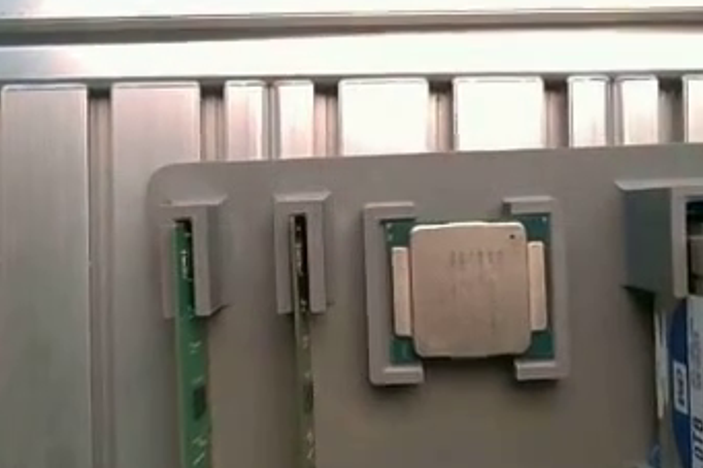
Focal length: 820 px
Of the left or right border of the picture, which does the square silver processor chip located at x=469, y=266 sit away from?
left
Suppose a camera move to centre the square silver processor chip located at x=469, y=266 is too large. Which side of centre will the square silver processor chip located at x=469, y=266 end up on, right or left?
left
